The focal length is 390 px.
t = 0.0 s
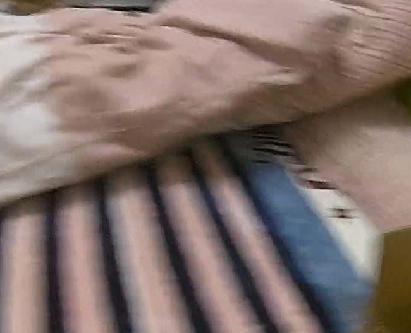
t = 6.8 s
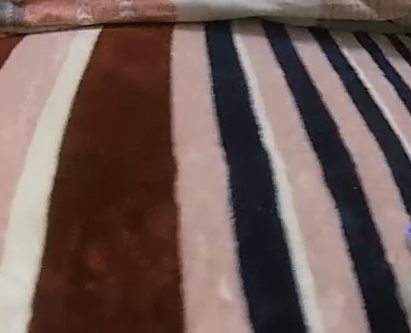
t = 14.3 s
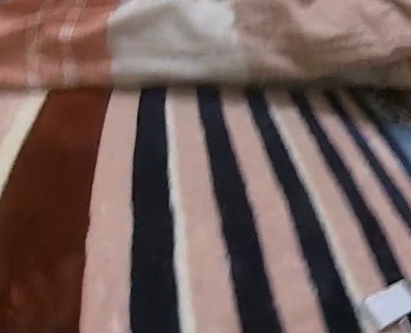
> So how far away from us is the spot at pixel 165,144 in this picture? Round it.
15 inches
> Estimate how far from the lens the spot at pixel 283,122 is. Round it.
19 inches
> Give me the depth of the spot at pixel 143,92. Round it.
18 inches
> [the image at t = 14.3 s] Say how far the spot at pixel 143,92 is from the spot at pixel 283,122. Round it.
7 inches
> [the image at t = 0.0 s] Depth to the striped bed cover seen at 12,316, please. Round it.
13 inches
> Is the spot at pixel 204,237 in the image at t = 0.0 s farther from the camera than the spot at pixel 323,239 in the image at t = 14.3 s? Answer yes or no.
yes
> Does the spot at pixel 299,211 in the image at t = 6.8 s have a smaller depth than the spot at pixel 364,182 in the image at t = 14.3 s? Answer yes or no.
yes
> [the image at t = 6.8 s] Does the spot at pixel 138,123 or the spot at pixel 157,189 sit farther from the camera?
the spot at pixel 138,123
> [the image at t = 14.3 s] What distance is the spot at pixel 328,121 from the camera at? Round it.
20 inches
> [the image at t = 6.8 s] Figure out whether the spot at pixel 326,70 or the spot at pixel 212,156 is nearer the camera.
the spot at pixel 212,156
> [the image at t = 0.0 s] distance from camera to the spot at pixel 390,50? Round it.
21 inches
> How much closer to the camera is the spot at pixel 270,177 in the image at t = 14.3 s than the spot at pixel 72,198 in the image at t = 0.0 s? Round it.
4 inches
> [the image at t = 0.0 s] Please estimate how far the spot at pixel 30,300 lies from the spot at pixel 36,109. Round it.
9 inches
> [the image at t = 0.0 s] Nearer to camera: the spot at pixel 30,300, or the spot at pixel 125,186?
the spot at pixel 30,300
